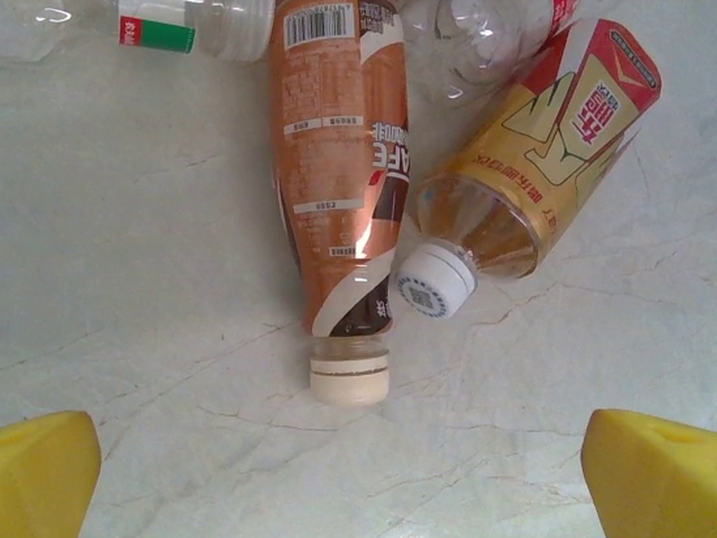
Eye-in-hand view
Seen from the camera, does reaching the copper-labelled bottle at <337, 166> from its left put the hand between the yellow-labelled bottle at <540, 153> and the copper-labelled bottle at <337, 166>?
no
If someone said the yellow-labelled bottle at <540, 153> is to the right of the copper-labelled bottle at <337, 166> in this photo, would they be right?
yes
